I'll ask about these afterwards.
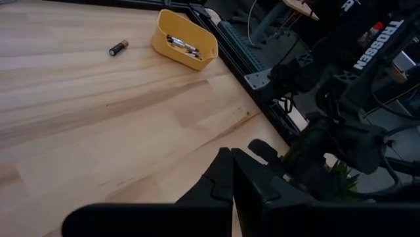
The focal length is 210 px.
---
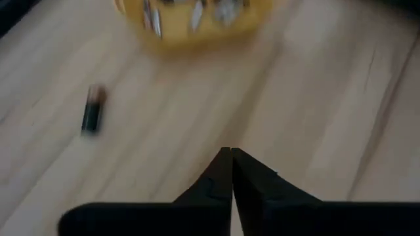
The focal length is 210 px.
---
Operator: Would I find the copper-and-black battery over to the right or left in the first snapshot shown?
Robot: left
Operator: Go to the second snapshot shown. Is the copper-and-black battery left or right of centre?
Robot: left
